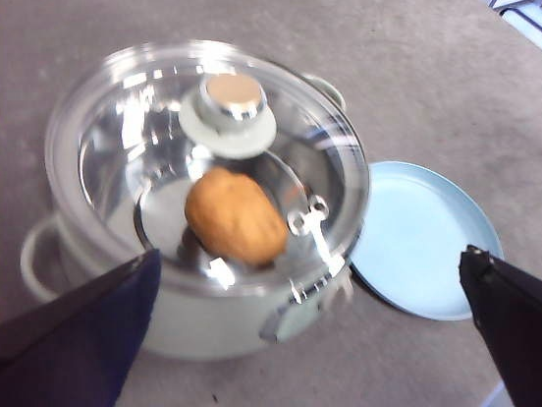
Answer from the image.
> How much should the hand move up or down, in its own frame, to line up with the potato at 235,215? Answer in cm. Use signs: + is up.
-8.5
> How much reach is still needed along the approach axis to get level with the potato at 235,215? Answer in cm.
20.5
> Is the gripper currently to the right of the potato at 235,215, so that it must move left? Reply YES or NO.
YES
